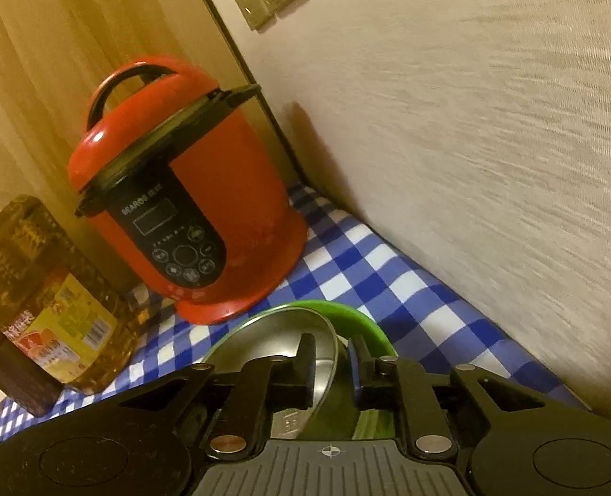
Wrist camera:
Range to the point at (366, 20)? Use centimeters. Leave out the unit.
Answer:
16.8
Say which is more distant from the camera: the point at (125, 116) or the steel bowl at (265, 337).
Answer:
point at (125, 116)
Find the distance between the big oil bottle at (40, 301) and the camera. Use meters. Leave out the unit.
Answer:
0.332
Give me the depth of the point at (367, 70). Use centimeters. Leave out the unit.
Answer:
20.6
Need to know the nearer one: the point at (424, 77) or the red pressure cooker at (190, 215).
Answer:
point at (424, 77)
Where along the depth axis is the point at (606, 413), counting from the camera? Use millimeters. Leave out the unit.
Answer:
137
